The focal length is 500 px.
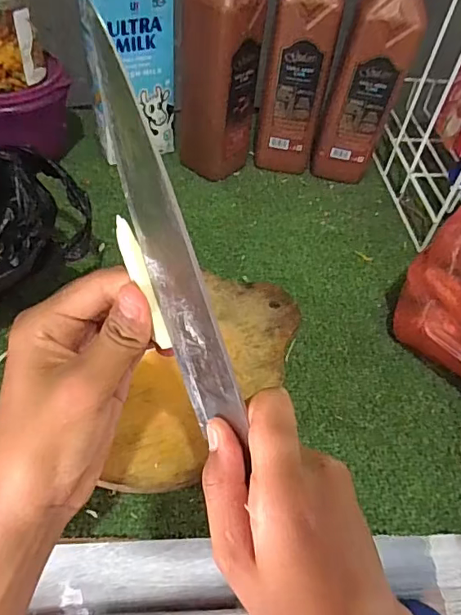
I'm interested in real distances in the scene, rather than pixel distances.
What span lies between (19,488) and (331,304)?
0.397 meters

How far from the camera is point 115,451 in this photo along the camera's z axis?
386 mm

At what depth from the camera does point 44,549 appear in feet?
0.795

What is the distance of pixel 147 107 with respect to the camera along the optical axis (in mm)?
636

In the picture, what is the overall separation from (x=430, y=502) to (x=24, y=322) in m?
0.353

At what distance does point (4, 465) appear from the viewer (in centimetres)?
21.5

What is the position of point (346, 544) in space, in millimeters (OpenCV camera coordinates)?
(50, 102, 214)

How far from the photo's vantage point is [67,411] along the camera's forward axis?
21.2 cm

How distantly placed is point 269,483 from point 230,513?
29 millimetres

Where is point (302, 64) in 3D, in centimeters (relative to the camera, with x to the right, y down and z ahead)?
(8.2, -27.9, 58.5)

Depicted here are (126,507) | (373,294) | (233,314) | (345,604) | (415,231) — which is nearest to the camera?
(345,604)

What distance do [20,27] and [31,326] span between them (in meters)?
0.438

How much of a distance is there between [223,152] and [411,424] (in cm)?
38.7

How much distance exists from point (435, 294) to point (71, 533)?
362 millimetres

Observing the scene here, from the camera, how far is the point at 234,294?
511mm

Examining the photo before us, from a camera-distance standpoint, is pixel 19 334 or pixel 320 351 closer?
pixel 19 334

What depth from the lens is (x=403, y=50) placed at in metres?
0.559

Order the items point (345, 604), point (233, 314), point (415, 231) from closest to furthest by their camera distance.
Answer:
point (345, 604)
point (233, 314)
point (415, 231)

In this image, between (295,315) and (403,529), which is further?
(295,315)

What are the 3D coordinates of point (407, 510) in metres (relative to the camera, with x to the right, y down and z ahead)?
(0.143, 0.165, 0.405)

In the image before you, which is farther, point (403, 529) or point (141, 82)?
point (141, 82)

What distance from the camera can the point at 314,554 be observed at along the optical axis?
0.198 meters

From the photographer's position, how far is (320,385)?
47.2cm
